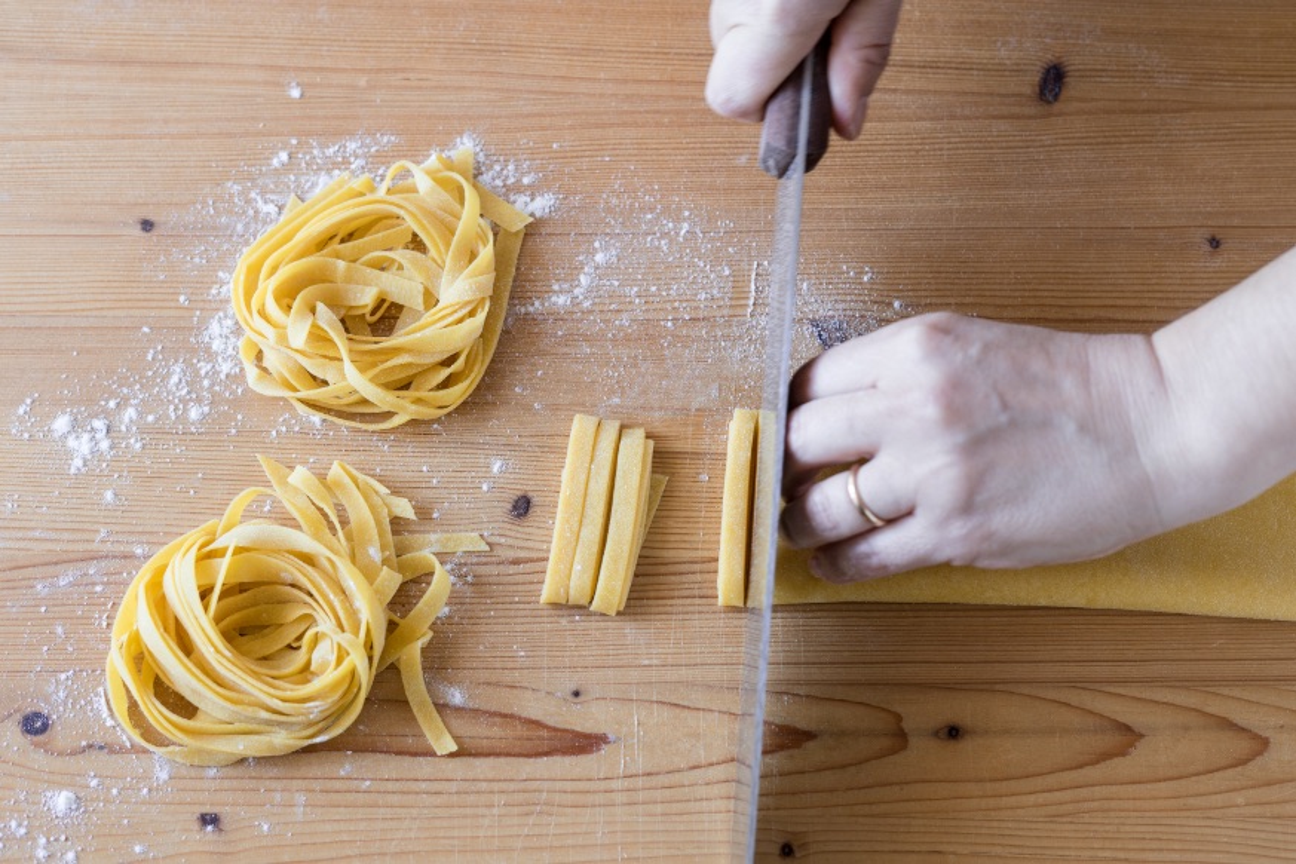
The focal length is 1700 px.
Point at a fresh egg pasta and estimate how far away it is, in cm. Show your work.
Location: (276, 622)
Edges: (113, 711), (472, 536)
Size in pixels = √((472 − 113)² + (711 − 536)²) = 399 px
Physical size ≈ 12.5 cm
Distance = focal length × physical size ÷ size in pixels = 1700 × 12.5 ÷ 399 = 53.3 cm
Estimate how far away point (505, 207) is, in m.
0.581
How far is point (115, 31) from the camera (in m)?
0.614
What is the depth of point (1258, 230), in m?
0.582
